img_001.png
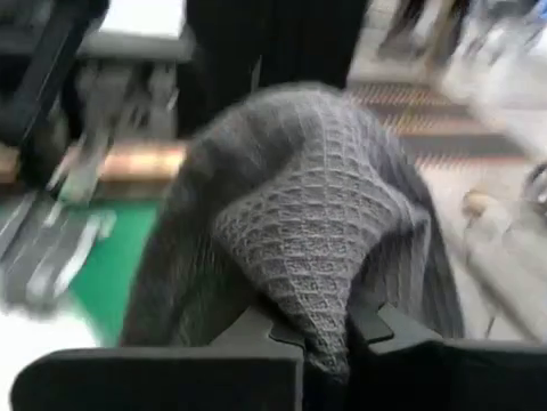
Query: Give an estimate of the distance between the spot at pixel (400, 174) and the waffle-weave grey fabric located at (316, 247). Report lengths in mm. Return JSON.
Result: {"estimate_mm": 43}
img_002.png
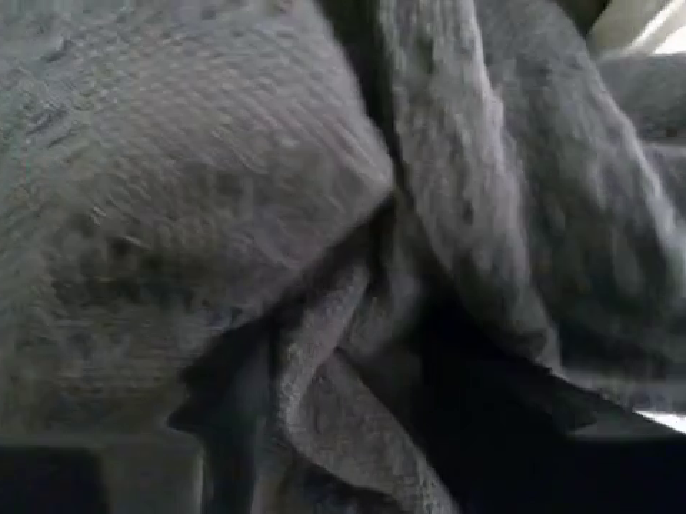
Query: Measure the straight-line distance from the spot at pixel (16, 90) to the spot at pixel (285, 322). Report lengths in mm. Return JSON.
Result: {"estimate_mm": 60}
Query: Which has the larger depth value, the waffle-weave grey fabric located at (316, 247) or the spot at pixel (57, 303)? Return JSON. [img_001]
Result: {"estimate": "spot at pixel (57, 303)"}
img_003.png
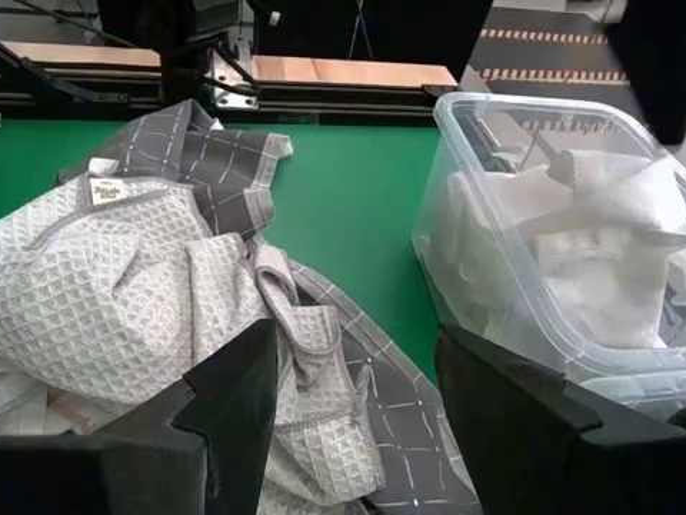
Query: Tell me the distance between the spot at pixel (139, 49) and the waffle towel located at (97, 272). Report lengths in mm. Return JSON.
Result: {"estimate_mm": 518}
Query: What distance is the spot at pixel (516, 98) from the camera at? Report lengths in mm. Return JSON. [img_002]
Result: {"estimate_mm": 88}
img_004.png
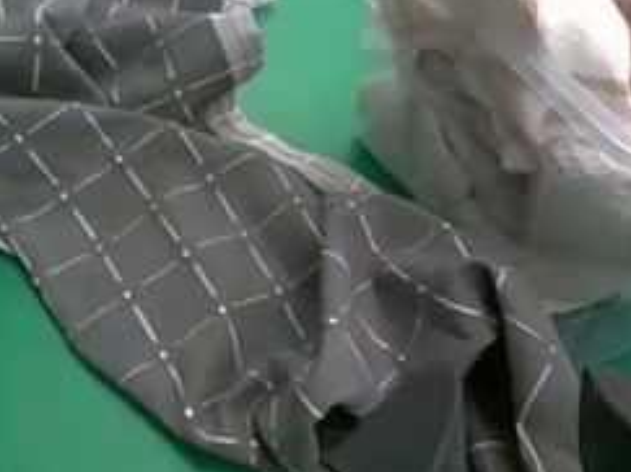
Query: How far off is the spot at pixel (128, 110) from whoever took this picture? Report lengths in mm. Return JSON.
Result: {"estimate_mm": 443}
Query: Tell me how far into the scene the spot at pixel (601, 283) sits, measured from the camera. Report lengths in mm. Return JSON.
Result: {"estimate_mm": 357}
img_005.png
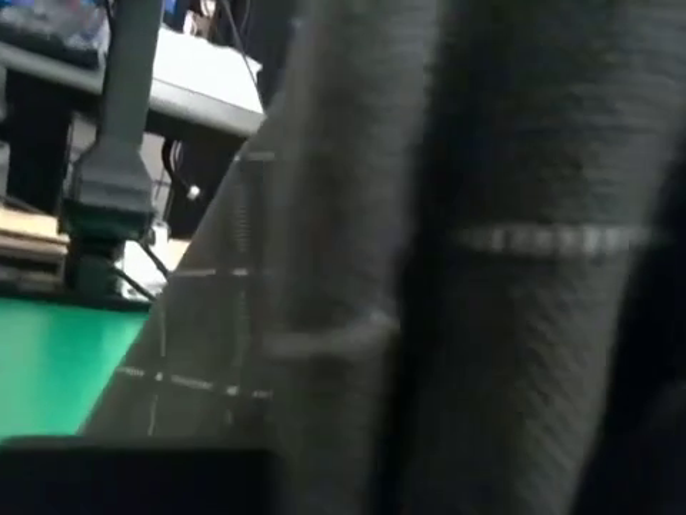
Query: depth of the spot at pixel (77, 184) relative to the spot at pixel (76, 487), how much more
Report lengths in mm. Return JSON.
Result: {"estimate_mm": 402}
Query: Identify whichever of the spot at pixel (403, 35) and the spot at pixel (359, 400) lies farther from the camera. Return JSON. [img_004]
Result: {"estimate": "spot at pixel (403, 35)"}
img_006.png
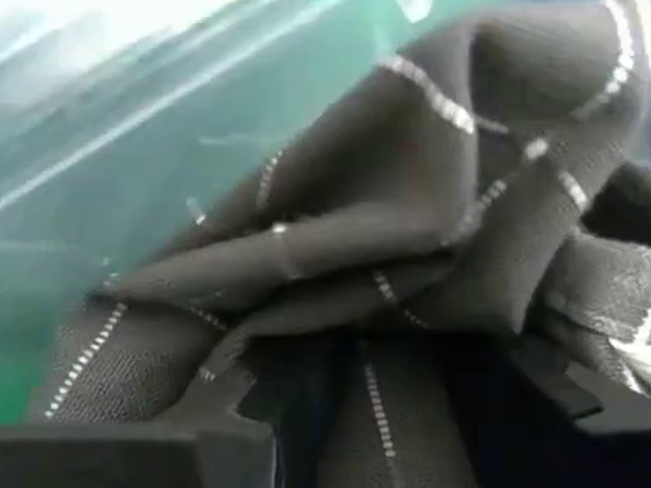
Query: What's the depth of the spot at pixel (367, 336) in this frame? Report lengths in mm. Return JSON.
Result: {"estimate_mm": 92}
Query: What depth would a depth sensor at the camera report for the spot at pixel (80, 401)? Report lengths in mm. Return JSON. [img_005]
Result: {"estimate_mm": 403}
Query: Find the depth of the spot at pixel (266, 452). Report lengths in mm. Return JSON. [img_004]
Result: {"estimate_mm": 337}
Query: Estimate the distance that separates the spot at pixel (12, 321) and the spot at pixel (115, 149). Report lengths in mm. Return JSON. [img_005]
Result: {"estimate_mm": 196}
